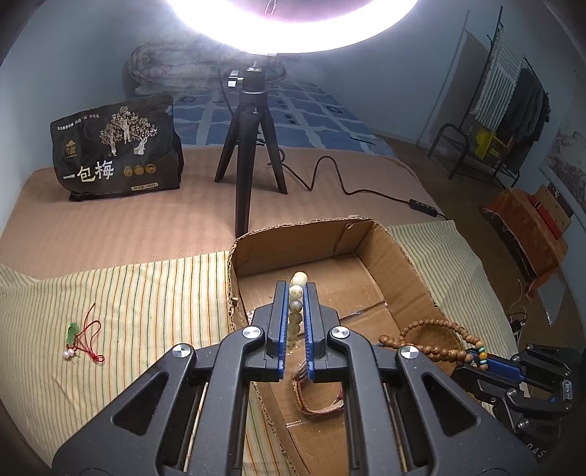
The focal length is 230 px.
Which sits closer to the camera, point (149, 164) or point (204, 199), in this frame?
That's point (149, 164).

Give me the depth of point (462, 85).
Roughly 1263 mm from the viewpoint.

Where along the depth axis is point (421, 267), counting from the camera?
The depth is 291 mm.

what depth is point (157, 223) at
Estimated at 262 mm.

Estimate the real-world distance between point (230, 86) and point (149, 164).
Close to 160 mm.

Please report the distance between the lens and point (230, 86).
Depth: 196 mm.

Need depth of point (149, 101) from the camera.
210 mm or so.

